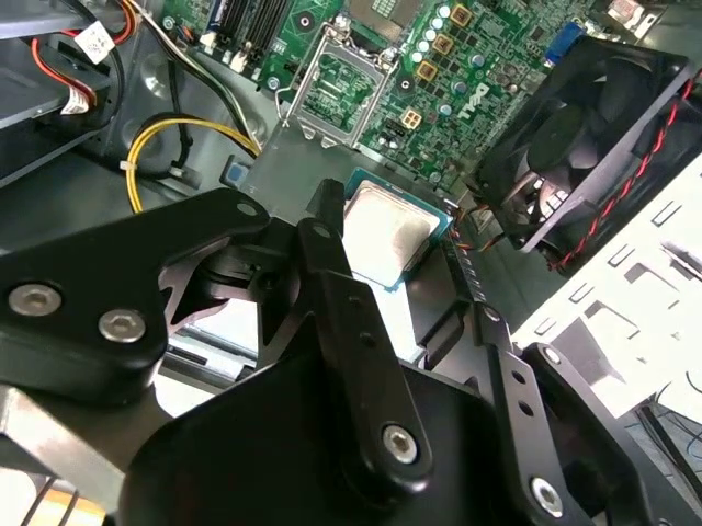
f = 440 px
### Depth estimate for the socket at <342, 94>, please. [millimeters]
The socket at <342, 94> sits about 292 millimeters away.

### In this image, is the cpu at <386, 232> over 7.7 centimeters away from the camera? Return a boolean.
True

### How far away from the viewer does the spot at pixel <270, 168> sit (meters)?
Depth: 0.22 meters.

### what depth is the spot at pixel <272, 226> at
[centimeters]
I'd say 11 centimeters.

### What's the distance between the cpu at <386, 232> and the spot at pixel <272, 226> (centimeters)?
About 5 centimeters, straight-line.

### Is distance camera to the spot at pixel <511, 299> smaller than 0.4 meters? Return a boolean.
True

